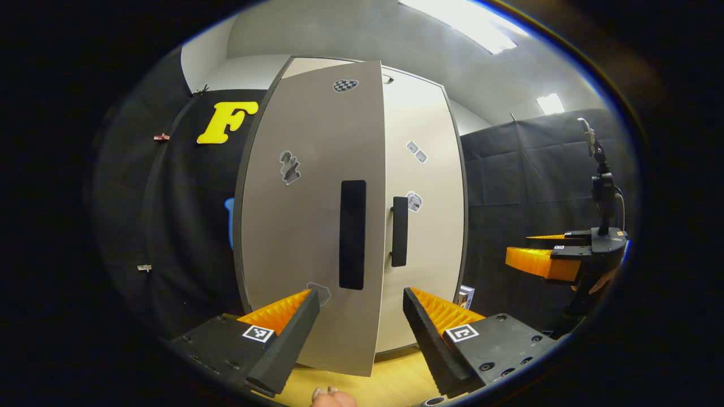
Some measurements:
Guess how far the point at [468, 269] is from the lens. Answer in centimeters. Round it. About 109 cm
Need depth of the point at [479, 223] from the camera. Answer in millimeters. About 1083 mm
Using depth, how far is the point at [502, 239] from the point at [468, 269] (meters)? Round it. About 0.36 m
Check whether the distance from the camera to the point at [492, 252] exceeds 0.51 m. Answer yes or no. Yes
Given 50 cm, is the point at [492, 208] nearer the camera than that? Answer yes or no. No
